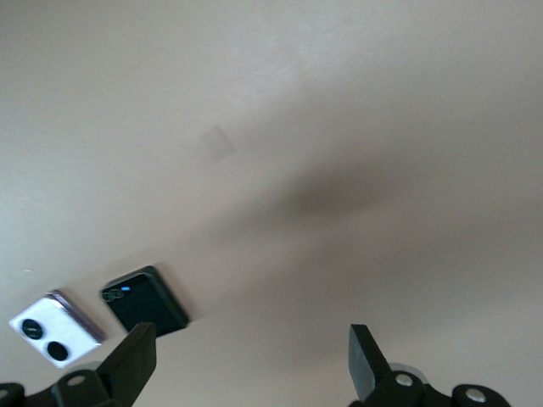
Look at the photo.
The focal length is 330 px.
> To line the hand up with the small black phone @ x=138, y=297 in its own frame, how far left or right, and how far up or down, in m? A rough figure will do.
In the end effector's frame, pointing the fingers straight at the small black phone @ x=138, y=297 calls for a shift of 0.14 meters left and 0.06 meters down.
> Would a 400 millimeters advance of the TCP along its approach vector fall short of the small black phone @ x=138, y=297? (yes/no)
No
